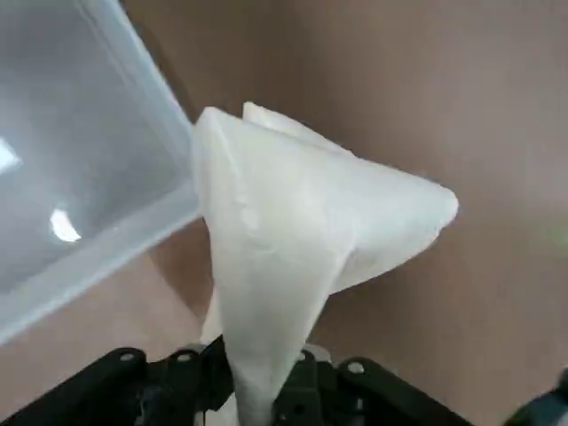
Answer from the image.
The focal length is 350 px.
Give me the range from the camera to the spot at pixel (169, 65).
approx. 0.340 metres
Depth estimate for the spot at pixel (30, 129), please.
approx. 0.309 metres
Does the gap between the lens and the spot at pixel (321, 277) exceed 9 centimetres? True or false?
true
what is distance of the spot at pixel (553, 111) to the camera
approx. 0.576 metres
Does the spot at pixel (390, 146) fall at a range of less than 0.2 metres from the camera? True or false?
false
